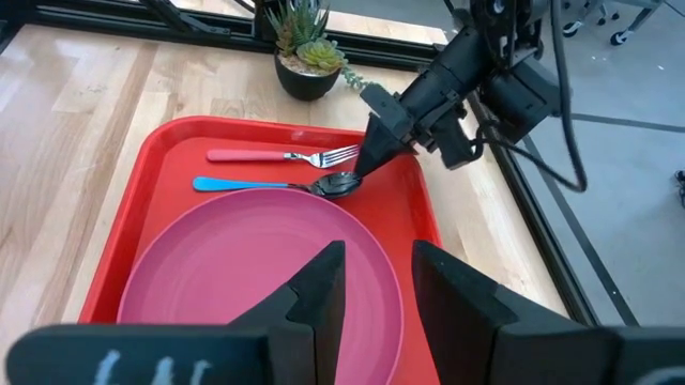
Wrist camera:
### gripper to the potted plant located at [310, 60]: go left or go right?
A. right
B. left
B

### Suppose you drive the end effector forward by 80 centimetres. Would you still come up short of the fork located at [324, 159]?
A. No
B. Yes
A

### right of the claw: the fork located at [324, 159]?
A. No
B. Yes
A

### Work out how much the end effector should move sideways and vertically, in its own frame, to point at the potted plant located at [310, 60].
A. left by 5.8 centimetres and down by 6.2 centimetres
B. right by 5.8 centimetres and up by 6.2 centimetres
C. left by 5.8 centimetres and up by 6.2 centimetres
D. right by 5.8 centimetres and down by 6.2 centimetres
C

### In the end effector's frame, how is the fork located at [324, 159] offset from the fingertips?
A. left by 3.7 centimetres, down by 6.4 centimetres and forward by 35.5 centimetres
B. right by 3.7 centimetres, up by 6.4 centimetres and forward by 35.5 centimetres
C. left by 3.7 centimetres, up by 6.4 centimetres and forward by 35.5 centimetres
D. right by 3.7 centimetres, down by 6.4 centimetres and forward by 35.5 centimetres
A

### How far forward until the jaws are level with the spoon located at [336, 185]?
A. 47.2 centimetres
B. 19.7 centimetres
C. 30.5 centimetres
C

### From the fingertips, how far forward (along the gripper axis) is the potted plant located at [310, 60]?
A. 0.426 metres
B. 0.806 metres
A

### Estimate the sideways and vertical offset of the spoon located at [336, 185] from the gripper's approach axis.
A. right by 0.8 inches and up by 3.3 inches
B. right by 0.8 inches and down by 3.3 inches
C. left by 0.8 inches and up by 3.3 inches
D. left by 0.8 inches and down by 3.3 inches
D

